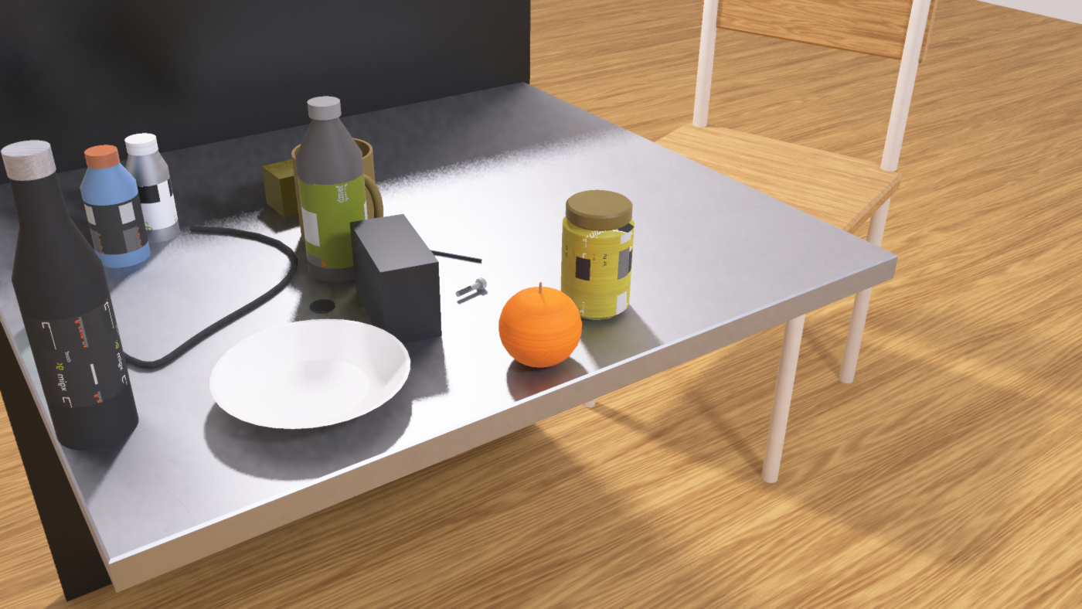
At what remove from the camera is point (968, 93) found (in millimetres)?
3660

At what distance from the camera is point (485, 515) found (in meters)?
1.66

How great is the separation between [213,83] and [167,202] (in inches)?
11.63

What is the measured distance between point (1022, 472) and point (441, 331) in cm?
132.0

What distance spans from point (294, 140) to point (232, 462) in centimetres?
68.1

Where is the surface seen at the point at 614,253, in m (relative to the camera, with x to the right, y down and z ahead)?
(0.066, -0.045, 0.892)

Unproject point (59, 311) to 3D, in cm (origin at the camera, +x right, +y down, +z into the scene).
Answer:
(-33.6, 0.5, 69.3)

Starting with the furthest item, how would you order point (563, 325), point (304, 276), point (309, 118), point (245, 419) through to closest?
1. point (309, 118)
2. point (304, 276)
3. point (563, 325)
4. point (245, 419)

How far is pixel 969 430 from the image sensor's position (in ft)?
6.16

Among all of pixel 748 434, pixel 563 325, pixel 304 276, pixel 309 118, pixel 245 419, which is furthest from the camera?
pixel 748 434

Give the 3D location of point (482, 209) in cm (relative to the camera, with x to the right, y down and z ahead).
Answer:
(-6.7, -10.9, 114.1)

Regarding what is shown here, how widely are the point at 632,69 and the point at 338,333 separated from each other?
3183mm

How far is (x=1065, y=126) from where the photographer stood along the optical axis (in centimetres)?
336.6

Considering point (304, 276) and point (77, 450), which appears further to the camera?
point (304, 276)

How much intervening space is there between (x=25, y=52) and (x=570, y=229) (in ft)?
2.31

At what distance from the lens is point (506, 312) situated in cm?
83.6

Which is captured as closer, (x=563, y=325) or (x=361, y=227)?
(x=563, y=325)

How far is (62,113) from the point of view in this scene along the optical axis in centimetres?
119.2

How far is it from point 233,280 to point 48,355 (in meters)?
0.29

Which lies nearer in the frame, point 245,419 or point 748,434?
point 245,419

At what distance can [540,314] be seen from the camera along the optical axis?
32.31 inches

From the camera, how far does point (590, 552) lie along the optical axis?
1.59 m

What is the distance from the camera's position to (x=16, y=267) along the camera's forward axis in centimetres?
68.7
